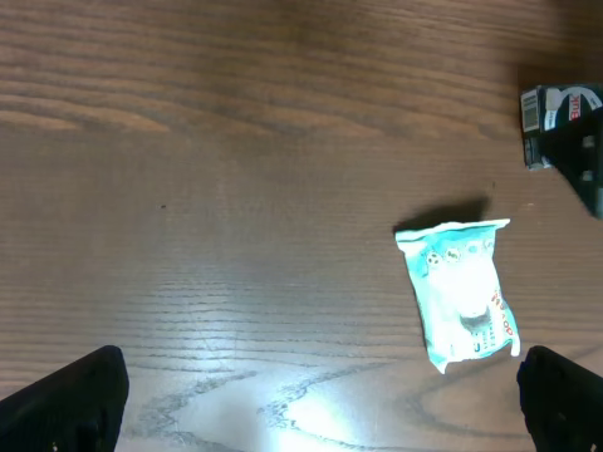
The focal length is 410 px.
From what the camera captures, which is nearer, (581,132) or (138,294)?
(581,132)

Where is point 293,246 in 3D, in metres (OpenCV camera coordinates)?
(-0.006, 0.016, 0.316)

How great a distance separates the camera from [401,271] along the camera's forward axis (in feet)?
1.071

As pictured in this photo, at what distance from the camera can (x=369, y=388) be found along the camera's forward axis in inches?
12.96

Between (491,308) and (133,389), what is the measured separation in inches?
11.06

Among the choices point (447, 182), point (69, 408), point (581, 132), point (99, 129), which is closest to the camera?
point (69, 408)

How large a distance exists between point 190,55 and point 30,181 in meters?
0.143

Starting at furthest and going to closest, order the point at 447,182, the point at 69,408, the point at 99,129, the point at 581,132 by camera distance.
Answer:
1. the point at 447,182
2. the point at 99,129
3. the point at 581,132
4. the point at 69,408

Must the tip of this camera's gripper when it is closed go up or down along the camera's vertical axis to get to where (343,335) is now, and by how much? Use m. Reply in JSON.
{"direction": "down", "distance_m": 0.054}

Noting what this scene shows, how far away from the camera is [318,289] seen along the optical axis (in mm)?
320

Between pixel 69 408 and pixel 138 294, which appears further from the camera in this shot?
pixel 138 294

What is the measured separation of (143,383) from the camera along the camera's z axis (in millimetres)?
309

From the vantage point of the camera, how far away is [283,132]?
0.310 metres

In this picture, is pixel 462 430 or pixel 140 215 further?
pixel 462 430

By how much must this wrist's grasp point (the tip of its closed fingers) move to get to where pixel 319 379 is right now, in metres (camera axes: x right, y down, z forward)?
(0.011, 0.089, 0.229)

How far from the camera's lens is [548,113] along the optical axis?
306 millimetres

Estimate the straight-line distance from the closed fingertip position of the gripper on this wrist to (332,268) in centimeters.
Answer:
22.6

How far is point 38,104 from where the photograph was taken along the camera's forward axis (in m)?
0.291

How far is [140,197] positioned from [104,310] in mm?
86

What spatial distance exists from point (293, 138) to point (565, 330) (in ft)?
0.950

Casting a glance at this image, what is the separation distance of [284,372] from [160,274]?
121 millimetres

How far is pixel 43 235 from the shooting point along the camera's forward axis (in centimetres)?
29.5

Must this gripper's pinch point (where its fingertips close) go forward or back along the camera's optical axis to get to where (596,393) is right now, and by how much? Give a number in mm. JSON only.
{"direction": "back", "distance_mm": 28}

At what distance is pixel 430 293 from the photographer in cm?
32.0

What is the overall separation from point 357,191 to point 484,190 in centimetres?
10.8

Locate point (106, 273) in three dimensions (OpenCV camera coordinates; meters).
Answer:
(-0.141, 0.034, 0.301)

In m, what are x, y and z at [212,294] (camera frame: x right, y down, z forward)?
(-0.066, 0.052, 0.311)
